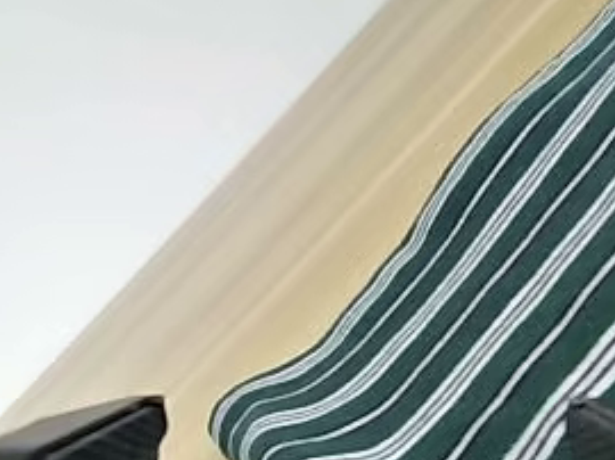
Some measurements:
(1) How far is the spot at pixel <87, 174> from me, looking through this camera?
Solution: About 58.7 cm.
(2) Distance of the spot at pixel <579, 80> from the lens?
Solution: It's 22.0 cm away.
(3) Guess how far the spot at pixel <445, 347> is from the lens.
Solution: 17.3 cm from the camera.
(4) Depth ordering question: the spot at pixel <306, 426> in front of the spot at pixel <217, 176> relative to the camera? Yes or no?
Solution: Yes.
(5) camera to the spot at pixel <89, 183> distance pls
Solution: I'd say 58.9 cm.
